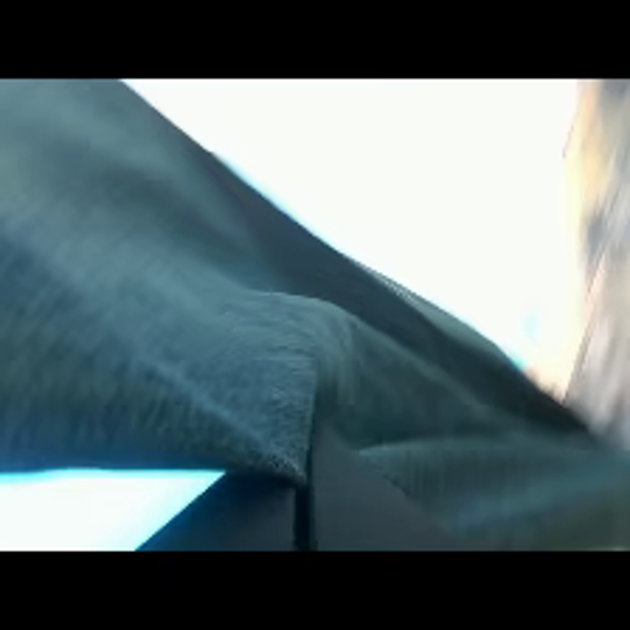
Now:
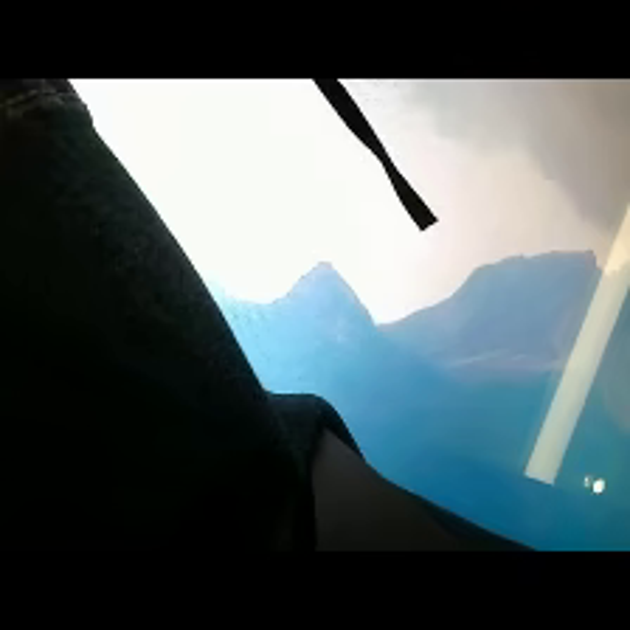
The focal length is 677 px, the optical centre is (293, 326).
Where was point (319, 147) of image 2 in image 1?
out of view
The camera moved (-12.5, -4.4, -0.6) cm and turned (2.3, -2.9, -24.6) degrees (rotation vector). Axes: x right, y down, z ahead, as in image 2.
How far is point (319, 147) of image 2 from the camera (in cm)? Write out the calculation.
Match in image 1: out of view, so can't triangulate
Depth ≈ 28.8 cm
